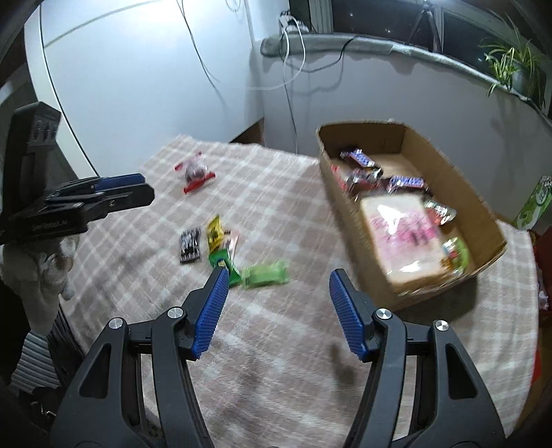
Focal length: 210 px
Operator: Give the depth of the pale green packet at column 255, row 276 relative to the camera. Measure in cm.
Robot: 21.0 cm.
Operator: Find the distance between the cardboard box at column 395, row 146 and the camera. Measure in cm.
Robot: 31.0 cm.
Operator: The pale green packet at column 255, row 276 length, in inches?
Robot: 1.9 in.
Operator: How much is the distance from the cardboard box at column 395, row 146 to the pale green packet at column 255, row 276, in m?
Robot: 0.306 m.
